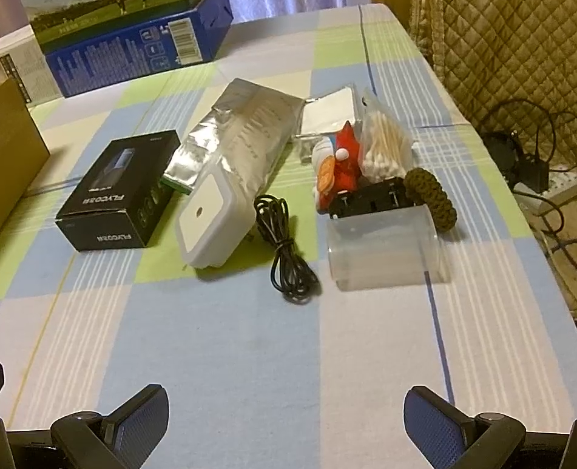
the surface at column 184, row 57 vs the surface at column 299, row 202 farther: the surface at column 184, row 57
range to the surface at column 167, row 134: 43.1 centimeters
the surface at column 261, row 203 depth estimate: 35.6 centimeters
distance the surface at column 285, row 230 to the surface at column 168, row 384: 14.1 centimeters
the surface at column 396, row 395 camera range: 23.9 centimeters
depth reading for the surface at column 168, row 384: 27.1 centimeters
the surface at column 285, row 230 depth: 34.1 centimeters
